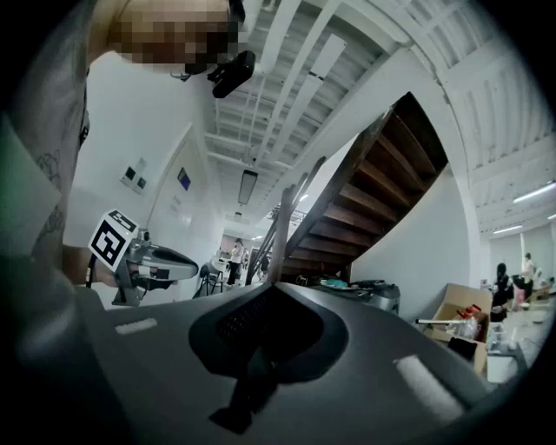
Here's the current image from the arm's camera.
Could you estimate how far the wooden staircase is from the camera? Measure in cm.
The camera sees the wooden staircase at a depth of 107.4 cm.
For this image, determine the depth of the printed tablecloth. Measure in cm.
I can't tell, because I don't see any printed tablecloth.
